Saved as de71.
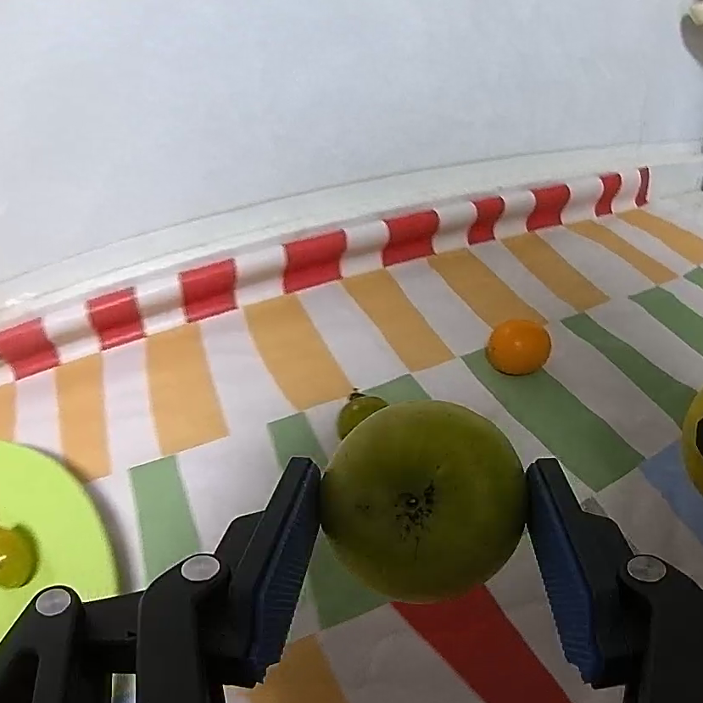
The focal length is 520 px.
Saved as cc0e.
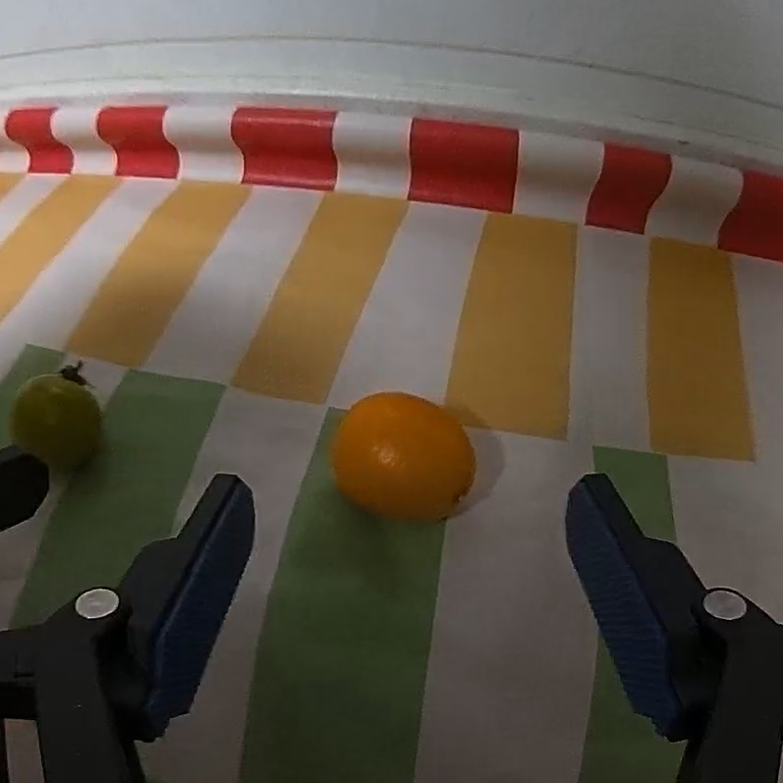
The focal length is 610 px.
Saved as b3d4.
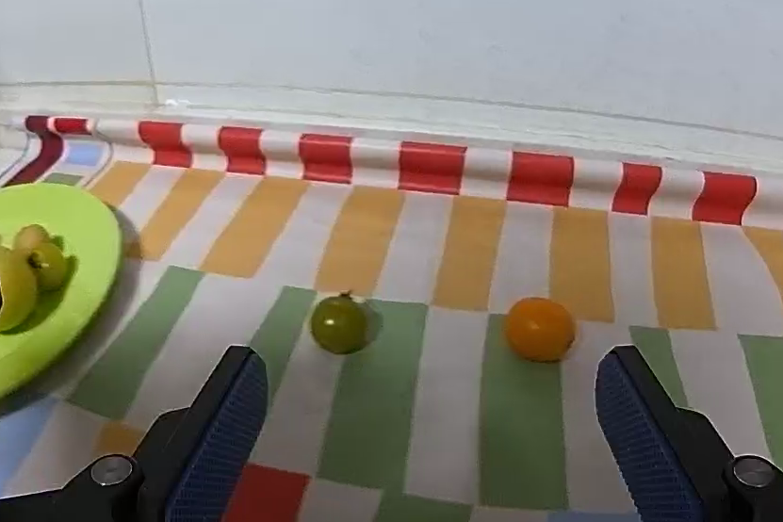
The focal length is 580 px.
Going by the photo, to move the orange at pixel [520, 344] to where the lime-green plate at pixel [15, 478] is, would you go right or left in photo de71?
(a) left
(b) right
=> a
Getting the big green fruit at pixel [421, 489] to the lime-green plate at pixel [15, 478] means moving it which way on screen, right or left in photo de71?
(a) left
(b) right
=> a
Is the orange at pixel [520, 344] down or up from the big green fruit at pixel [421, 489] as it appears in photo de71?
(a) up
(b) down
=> a
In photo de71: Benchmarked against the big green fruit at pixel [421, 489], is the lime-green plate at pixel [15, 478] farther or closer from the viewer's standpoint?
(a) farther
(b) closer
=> a
